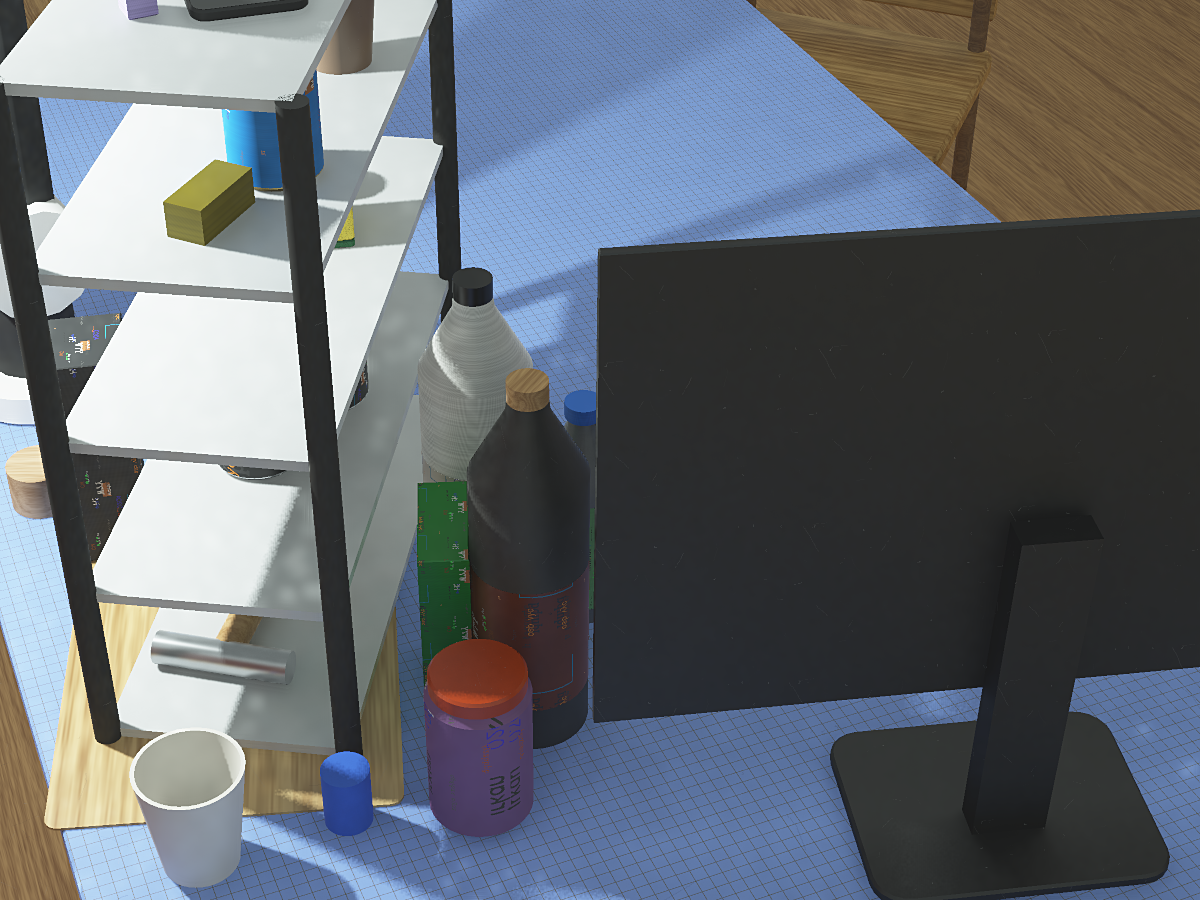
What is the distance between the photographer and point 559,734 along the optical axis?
154.8 cm

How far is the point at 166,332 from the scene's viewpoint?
1496 millimetres

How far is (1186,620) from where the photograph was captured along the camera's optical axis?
140.8cm

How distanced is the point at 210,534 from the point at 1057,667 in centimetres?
62.4

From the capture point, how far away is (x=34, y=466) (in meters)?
1.76

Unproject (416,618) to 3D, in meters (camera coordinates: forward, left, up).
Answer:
(1.667, 0.150, -0.138)

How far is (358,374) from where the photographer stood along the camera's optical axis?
4.790ft

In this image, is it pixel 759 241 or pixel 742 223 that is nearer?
pixel 759 241

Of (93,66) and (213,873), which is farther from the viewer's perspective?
(213,873)

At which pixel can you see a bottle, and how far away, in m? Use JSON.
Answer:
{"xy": [534, 552], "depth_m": 1.433}

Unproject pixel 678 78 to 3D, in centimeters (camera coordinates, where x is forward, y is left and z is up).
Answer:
(246.1, -9.5, 44.9)

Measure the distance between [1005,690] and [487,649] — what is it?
0.36 m

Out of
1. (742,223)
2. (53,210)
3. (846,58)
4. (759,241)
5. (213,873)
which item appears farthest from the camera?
(846,58)

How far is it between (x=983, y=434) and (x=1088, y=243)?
0.14 m

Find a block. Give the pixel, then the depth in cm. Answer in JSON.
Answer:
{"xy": [209, 202], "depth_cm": 132.8}

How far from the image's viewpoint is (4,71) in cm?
123.7

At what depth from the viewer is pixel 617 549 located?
129.7cm

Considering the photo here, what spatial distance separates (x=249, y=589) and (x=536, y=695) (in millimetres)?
226

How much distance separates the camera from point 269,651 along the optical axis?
1579 mm
